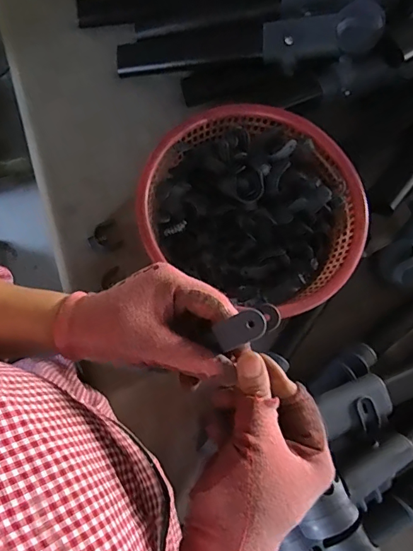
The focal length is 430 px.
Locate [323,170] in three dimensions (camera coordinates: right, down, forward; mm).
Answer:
(158, -143, 642)

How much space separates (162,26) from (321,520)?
74.6cm

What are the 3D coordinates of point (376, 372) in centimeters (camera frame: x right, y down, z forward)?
(21.8, 13.0, 58.6)

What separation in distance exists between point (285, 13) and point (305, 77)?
113 millimetres

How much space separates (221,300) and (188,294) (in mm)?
23

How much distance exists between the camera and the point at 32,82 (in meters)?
0.717

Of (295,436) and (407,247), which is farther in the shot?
(407,247)

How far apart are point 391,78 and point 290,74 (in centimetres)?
14.4

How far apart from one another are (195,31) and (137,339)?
0.616 meters

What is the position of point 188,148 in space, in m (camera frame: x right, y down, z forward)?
(-0.032, -0.181, 0.648)

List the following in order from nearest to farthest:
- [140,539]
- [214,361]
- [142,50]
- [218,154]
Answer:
1. [140,539]
2. [214,361]
3. [218,154]
4. [142,50]

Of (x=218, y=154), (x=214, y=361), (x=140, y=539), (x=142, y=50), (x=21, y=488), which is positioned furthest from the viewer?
(x=142, y=50)

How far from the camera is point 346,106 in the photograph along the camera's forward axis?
70.3cm

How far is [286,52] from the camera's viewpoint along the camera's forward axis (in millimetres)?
685

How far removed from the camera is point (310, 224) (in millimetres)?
628

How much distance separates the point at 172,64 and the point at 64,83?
183mm

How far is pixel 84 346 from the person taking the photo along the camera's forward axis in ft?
0.945

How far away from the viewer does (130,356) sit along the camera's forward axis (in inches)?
11.25

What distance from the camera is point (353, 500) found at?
18.93 inches

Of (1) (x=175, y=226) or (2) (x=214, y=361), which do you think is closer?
(2) (x=214, y=361)

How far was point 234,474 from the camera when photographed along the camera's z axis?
0.253 m

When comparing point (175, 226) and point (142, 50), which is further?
point (142, 50)

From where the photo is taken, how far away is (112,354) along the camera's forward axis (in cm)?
28.8
